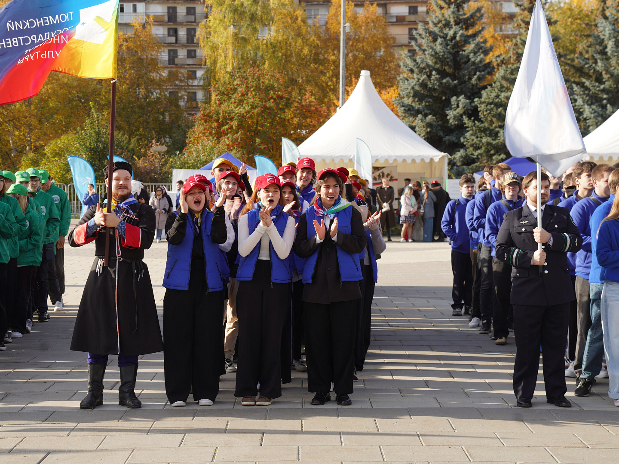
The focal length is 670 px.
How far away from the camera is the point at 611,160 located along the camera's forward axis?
2028cm

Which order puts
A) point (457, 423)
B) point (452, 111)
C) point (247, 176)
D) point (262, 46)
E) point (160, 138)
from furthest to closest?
point (160, 138) → point (262, 46) → point (452, 111) → point (247, 176) → point (457, 423)

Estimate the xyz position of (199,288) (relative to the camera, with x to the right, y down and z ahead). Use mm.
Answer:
(-909, 466, 5526)

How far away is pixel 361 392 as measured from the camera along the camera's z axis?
5.94 m

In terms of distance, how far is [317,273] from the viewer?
5.59 m

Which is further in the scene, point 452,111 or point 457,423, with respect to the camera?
point 452,111

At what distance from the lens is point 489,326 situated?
340 inches

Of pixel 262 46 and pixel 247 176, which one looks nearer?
pixel 247 176

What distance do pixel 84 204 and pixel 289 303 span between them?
5.83 m

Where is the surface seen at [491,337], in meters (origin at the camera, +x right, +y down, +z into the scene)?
(2.27, 1.32, 8.29)

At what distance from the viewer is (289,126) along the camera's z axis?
3378 cm

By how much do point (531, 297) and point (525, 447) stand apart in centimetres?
137

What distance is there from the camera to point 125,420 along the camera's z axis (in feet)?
16.8

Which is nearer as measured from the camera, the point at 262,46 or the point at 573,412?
the point at 573,412

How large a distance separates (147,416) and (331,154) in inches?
627

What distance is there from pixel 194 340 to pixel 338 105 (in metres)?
42.4

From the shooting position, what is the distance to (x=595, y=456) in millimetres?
4299

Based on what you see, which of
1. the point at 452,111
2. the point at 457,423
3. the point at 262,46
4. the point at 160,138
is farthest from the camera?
the point at 160,138

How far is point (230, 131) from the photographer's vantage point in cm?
3297

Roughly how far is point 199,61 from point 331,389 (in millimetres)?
70832

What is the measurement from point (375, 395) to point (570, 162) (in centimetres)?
260

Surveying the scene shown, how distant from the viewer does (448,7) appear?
34314 millimetres

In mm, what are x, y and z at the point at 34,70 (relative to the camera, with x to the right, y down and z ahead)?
(-2129, -1251, 5217)
